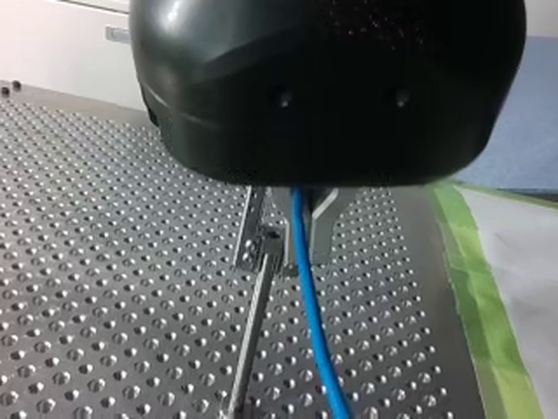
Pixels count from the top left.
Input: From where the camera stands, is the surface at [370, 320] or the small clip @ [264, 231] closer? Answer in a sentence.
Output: Measured from the camera, the closer of the surface at [370, 320] and the small clip @ [264, 231] is the small clip @ [264, 231].
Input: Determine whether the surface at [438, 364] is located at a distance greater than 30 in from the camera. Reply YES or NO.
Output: NO
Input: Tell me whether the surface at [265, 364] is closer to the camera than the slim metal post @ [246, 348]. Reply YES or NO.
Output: NO
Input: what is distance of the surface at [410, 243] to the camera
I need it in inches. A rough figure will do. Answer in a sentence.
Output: Relative to the camera, the surface at [410, 243] sits at a depth of 20 in.
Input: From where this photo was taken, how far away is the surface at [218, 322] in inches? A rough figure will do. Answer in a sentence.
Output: The surface at [218, 322] has a depth from the camera of 14 in.
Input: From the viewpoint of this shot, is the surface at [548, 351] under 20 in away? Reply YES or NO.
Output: YES
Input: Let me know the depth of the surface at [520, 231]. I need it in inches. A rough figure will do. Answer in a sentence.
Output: The surface at [520, 231] has a depth from the camera of 24 in.
